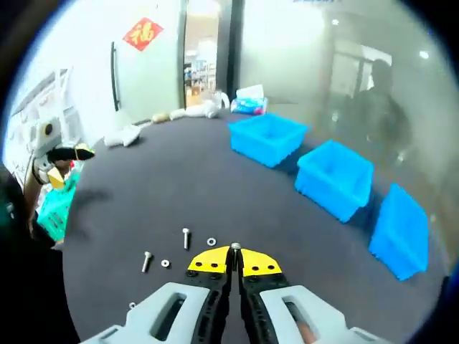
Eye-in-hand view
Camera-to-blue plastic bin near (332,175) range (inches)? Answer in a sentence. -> The blue plastic bin near (332,175) appears at a camera distance of 11.5 in.
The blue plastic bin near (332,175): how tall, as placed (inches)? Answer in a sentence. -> As it sits, the blue plastic bin near (332,175) is 2.0 in tall.
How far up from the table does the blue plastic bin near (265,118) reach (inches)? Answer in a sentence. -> As it sits, the blue plastic bin near (265,118) is 2.0 in tall.
